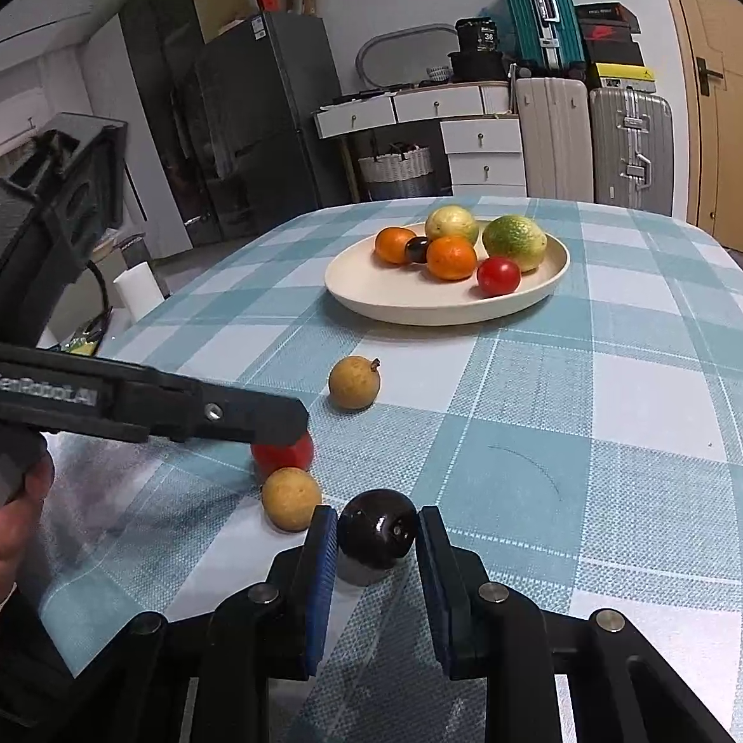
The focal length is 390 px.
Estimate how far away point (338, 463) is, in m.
0.192
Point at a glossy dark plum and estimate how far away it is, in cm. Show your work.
Position in the image: (378, 536)
Opposite edges: (359, 562), (395, 491)
Apparent span = sqrt((395 - 359)**2 + (562 - 491)**2) = 80 px
True span ~ 2.6 cm
Depth = focal length * true span / apparent span = 390 * 2.6 / 80 = 12.7 cm
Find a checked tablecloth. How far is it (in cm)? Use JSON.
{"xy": [643, 443], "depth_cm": 15.9}
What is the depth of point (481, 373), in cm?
22.0
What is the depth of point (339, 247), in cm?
45.0
